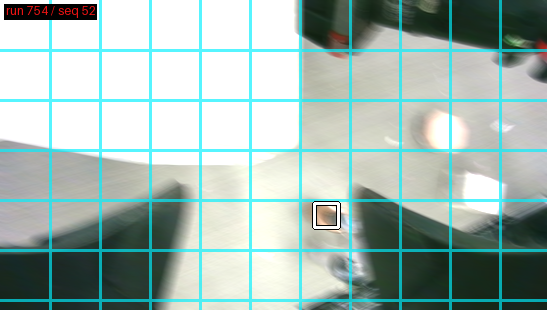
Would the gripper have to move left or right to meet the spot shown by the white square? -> right
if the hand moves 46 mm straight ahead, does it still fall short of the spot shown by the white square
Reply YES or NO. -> YES.
